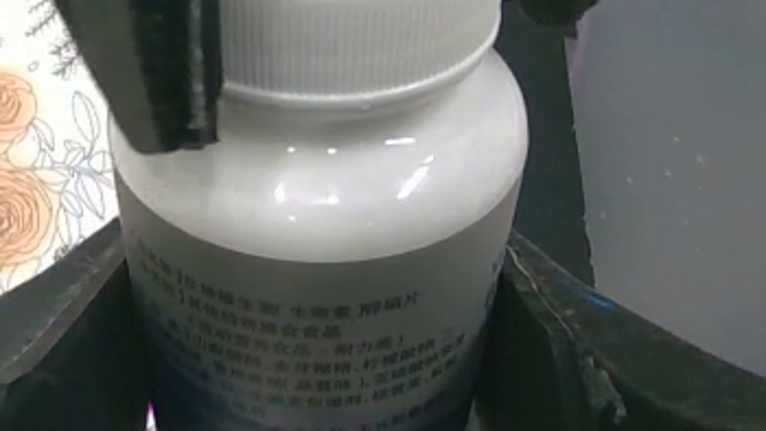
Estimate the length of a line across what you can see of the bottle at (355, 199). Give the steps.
Actual size ≈ 4.5 cm
Endpoints: (112, 146), (505, 233)
Size in the image = √((505 - 112)² + (233 - 146)²) = 403 px
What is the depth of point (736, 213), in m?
0.411
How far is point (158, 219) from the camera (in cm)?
9.0
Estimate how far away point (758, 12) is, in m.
0.488
